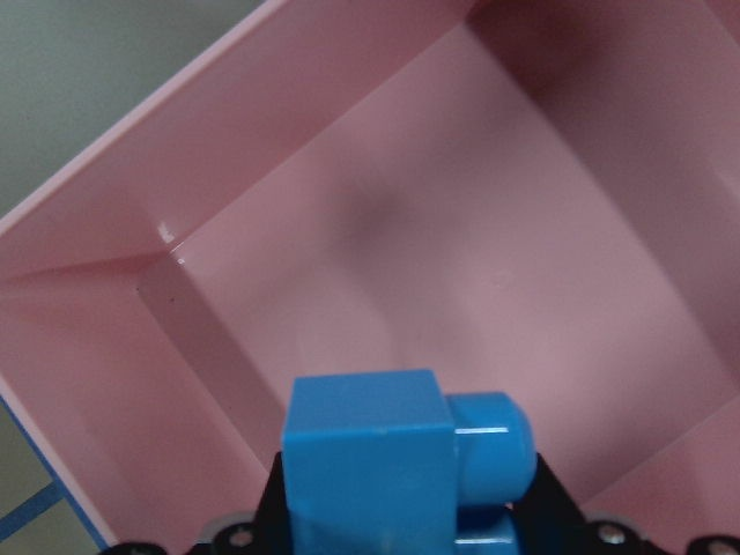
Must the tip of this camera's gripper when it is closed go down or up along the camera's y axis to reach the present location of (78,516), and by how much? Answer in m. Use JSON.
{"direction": "down", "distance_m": 0.067}

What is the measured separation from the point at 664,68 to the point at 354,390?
0.731 ft

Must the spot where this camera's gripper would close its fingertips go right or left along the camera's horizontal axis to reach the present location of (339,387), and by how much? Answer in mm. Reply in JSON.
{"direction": "left", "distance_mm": 21}

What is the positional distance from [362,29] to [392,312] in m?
0.13

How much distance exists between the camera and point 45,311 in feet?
0.69

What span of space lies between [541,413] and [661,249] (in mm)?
96

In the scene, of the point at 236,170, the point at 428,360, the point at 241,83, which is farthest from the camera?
the point at 428,360

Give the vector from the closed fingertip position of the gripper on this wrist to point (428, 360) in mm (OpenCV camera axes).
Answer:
(15, -18, 102)

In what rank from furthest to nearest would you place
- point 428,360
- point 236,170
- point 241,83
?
point 428,360 → point 236,170 → point 241,83

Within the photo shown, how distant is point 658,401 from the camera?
0.834 ft

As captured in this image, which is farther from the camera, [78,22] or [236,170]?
[78,22]

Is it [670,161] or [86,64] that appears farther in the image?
[86,64]

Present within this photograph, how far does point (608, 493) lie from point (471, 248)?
13.3 cm

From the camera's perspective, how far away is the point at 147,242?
0.25m

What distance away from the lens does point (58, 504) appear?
283 millimetres

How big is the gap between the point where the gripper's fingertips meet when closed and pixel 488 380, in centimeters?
10.9

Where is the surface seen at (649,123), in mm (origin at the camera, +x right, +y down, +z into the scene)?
(130, -74, 252)

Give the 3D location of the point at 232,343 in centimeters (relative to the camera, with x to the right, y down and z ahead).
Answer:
(-7.1, 3.2, 27.0)

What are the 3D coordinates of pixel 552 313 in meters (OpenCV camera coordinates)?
(0.086, 0.016, 0.257)

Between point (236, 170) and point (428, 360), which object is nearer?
point (236, 170)

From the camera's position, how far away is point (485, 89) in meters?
0.26

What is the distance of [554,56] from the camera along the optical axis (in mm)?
255

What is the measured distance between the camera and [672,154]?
0.823 ft

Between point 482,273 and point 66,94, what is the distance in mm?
232

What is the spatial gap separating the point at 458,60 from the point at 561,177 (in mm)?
75

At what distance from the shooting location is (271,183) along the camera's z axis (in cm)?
26.7

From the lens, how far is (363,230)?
0.26 meters
